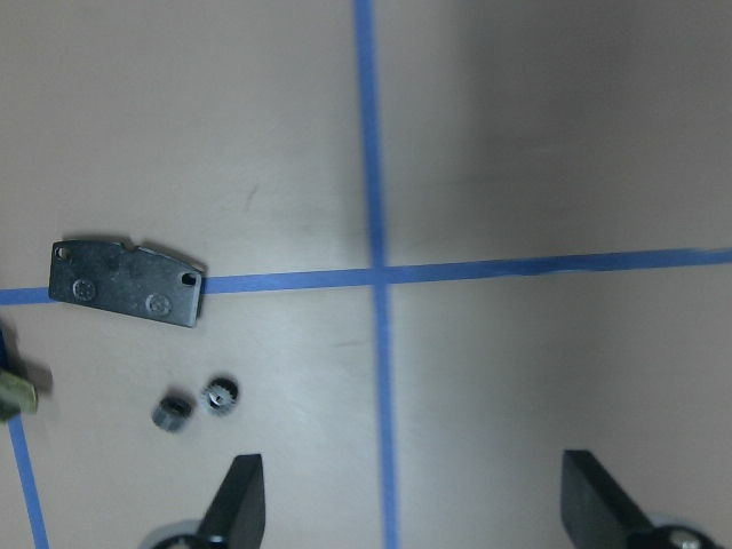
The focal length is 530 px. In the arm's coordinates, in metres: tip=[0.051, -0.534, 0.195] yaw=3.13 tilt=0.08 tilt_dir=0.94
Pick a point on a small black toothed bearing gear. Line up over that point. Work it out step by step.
Small black toothed bearing gear: pixel (220, 395)
Spot straight below the gripper: (402, 313)
Error right in the image ~ -0.120 m
Error up in the image ~ -0.052 m
Image right, in the arm's axes = (cos(yaw), sin(yaw)) = (cos(3.13), sin(3.13)) = (-1.000, 0.012)
Image up, in the arm's axes = (-sin(yaw), cos(yaw)) = (-0.012, -1.000)
Move = error right * image right + error up * image up = -0.120 * (-1.000, 0.012) + (-0.052) * (-0.012, -1.000) = (0.121, 0.051) m
New position = tip + move = (0.051, -0.534) + (0.121, 0.051) = (0.172, -0.483) m
Length of the move = sqrt(0.121**2 + 0.051**2) = 0.131 m
Lined up to begin with (within 0.02 m)? 0.131 >= 0.02, so no
